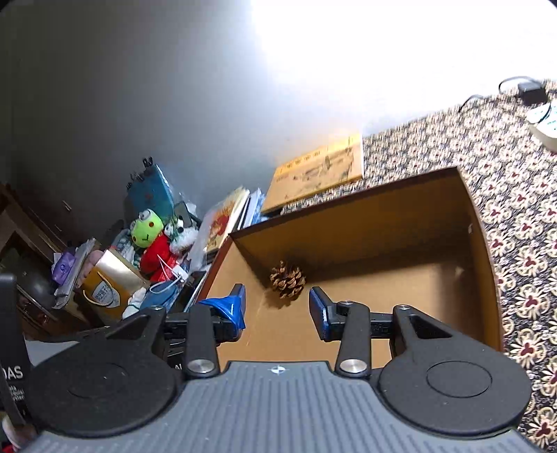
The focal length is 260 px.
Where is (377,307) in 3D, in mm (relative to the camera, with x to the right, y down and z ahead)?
(115, 94, 279)

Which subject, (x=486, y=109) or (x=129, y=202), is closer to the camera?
(x=486, y=109)

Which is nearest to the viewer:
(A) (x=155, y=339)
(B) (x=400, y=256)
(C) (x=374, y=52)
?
(A) (x=155, y=339)

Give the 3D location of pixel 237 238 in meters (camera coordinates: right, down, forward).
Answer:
(-0.061, 0.016, 0.376)

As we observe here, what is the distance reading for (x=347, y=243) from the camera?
0.319 meters

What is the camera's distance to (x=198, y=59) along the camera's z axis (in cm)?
53.1

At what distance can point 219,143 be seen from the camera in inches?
27.65

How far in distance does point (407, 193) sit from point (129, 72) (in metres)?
0.798

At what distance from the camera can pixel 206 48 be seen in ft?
1.666

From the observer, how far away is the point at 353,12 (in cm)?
37.8

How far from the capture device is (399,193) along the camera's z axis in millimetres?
247

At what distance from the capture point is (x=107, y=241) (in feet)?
2.674

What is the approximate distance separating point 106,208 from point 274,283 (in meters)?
1.129

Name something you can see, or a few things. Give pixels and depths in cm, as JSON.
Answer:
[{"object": "pine cone", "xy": [287, 279], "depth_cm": 35.4}, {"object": "box", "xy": [348, 227], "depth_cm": 29.9}]

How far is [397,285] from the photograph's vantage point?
28.1cm

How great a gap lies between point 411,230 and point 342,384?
0.864 feet

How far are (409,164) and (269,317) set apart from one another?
0.357 meters

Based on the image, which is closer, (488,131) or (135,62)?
(488,131)
